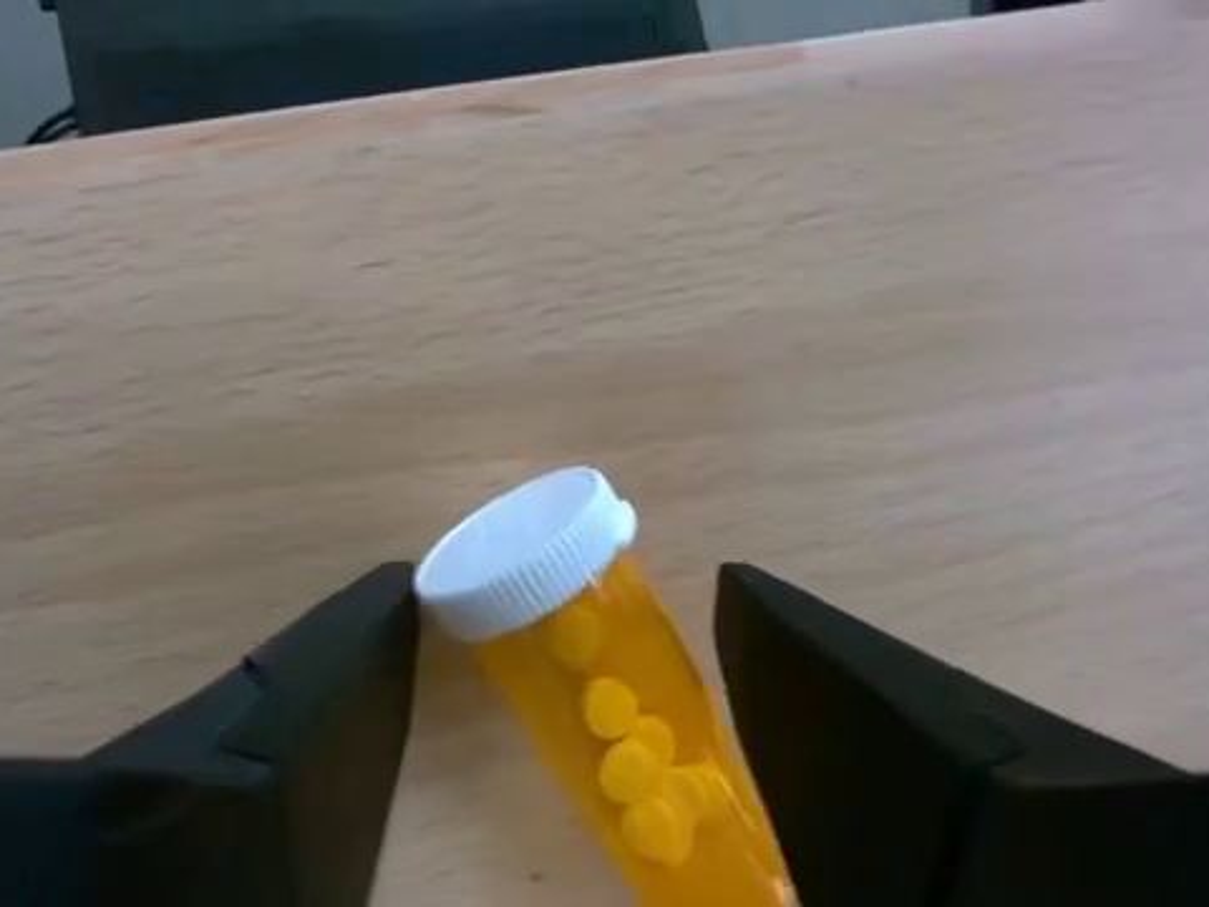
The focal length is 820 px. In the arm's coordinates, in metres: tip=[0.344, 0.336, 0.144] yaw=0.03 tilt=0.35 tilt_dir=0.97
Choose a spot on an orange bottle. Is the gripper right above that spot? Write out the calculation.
Orange bottle: pixel (600, 694)
Spot straight below the gripper: (581, 602)
Gap right in the image ~ -0.002 m
Gap up in the image ~ -0.007 m
Image right, in the arm's axes = (cos(yaw), sin(yaw)) = (cos(0.03), sin(0.03)) = (1.000, 0.030)
Image up, in the arm's axes = (-sin(yaw), cos(yaw)) = (-0.030, 1.000)
Move = gap right * image right + gap up * image up = -0.002 * (1.000, 0.030) + (-0.007) * (-0.030, 1.000) = (-0.002, -0.007) m
Target = tip + move = (0.344, 0.336) + (-0.002, -0.007) = (0.342, 0.329) m
Length of the move = sqrt((-0.002)**2 + (-0.007)**2) = 0.007 m
Lined up (within 0.02 m)? 0.007 < 0.02, so yes
